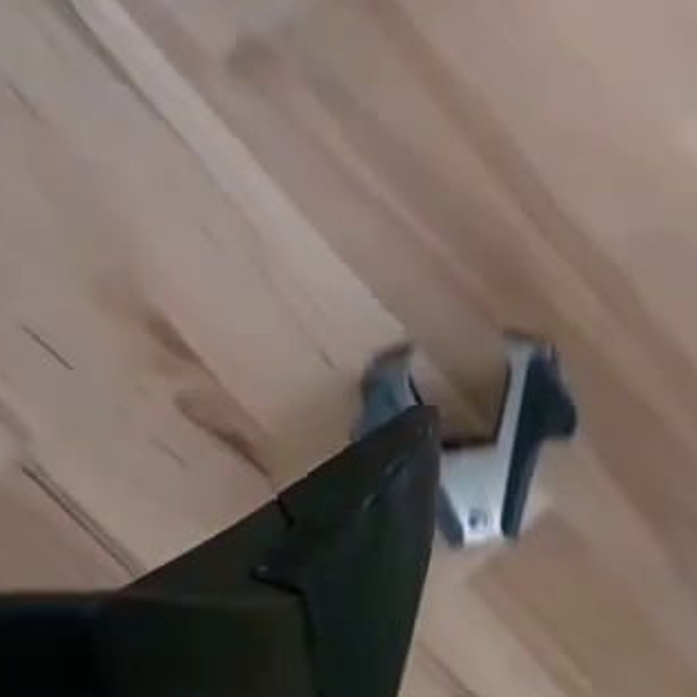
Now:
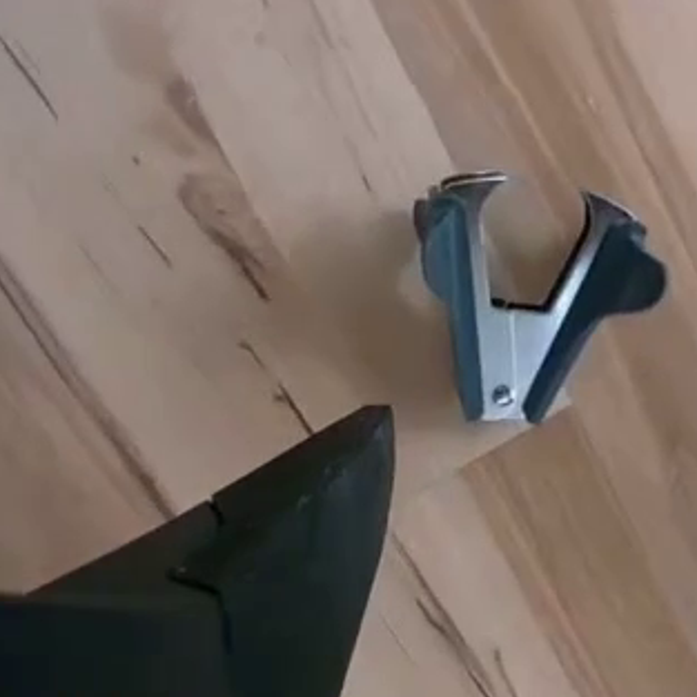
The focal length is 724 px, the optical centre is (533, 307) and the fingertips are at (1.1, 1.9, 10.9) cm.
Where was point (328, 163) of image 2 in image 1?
[288, 349]
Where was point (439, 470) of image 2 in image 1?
[447, 584]
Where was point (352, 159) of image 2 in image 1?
[308, 339]
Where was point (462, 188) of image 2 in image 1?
[386, 365]
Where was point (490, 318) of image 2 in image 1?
[448, 458]
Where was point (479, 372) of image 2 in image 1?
[449, 508]
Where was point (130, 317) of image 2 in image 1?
[162, 509]
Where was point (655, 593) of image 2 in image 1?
[675, 656]
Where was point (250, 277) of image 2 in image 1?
[249, 458]
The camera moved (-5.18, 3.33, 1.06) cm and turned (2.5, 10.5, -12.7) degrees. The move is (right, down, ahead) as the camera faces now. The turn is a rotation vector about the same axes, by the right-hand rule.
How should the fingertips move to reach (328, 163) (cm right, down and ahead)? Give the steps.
Same point in image 1: (288, 349)
Lens distortion: small
Corrected for the turn = (288, 349) rotated by (-2.5, -10.5, 12.7) degrees = (122, 310)
Disparity in x = 122 - 328 = -206 px
Pixels from centre = 122 - 533 = -411 px
Depth = (focal length · move right - pixels from centre · move ahead) / disparity = (724 · (-5.18) - (-411) · 1.06) / (-206) = (-3750.32 - (-435.66)) / (-206) = -3314.66 / (-206) = 16.1 cm
Right of the camera = (x - centre x) · depth / focal length = (328 - 533) · 16.1 / 724 = -4.6 cm
Down from the camera = (y - centre y) · depth / focal length = (163 - 307) · 16.1 / 724 = -3.2 cm
Offset = (right, down, depth) - fingertips = (-4.6, -3.2, 16.1) - (1.1, 1.9, 10.9) = (-5.7, -5.1, 5.2) cm
Between the fingers? no
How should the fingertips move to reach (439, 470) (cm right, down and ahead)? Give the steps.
Same point in image 1: (447, 584)
Lens distortion: small
Corrected for the turn = (447, 584) rotated by (-2.5, -10.5, 12.7) degrees = (238, 592)
Disparity in x = 238 - 439 = -201 px
Pixels from centre = 238 - 533 = -295 px
Depth = (focal length · move right - pixels from centre · move ahead) / disparity = (724 · (-5.18) - (-295) · 1.06) / (-201) = (-3750.32 - (-312.7)) / (-201) = -3437.62 / (-201) = 17.1 cm
Right of the camera = (x - centre x) · depth / focal length = (439 - 533) · 17.1 / 724 = -2.2 cm
Down from the camera = (y - centre y) · depth / focal length = (470 - 307) · 17.1 / 724 = 3.8 cm
Offset = (right, down, depth) - fingertips = (-2.2, 3.8, 17.1) - (1.1, 1.9, 10.9) = (-3.3, 1.9, 6.2) cm
Between the fingers? no
